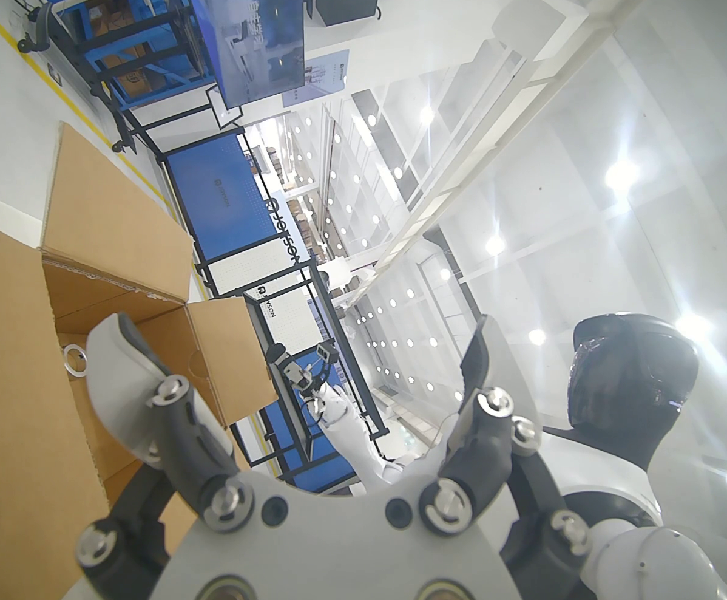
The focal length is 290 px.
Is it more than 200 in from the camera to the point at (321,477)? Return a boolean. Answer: False
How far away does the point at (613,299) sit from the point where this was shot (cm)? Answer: About 407.0 cm from the camera.
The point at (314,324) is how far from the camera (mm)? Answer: 3364 mm.
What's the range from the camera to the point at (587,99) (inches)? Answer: Roughly 162.9 in from the viewpoint.
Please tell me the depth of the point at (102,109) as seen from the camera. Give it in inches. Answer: Around 85.3 in.
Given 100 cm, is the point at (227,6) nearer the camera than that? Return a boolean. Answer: False
